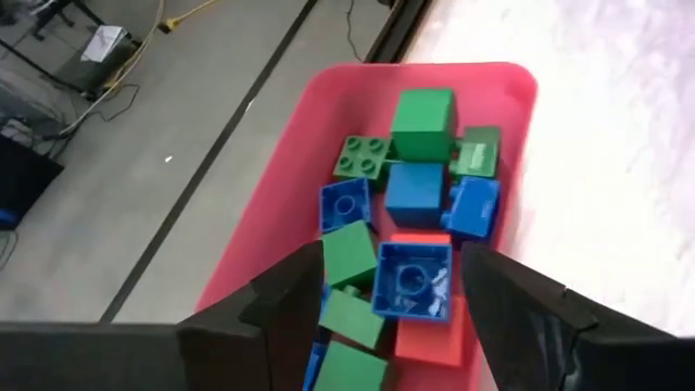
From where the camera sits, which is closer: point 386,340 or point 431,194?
point 386,340

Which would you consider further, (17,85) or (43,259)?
(17,85)

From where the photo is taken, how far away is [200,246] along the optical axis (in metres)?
1.411

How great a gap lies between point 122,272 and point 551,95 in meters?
1.731

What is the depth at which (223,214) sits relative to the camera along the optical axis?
1450 millimetres

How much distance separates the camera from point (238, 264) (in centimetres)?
18.2

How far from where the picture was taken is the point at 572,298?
0.068m

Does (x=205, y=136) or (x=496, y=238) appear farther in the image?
(x=205, y=136)

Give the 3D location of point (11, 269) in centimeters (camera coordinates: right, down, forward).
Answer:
(-173.9, 36.4, 178.4)

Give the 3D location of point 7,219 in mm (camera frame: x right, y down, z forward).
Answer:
(-1861, 114, 1885)

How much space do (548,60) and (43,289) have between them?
7.075ft

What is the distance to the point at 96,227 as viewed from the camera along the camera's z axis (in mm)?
1700

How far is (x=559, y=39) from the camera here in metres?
0.250

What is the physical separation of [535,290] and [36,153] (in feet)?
8.408

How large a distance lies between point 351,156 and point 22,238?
7.978 ft

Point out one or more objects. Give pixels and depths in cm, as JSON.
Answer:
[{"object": "blocks", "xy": [412, 280], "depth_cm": 16.6}, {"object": "red bin", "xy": [286, 147], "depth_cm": 20.3}]

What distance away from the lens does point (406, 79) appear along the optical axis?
0.204m

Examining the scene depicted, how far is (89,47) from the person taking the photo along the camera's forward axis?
236.5cm
